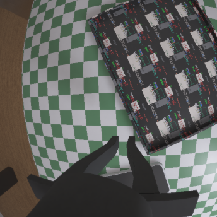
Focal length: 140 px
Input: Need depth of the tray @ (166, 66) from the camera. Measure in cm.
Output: 17.6 cm
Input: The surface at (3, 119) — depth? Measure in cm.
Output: 137.9 cm
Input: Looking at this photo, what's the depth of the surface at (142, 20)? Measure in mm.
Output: 175 mm
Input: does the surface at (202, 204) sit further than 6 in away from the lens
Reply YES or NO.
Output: YES
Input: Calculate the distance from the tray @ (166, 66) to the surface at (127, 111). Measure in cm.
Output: 8.7 cm
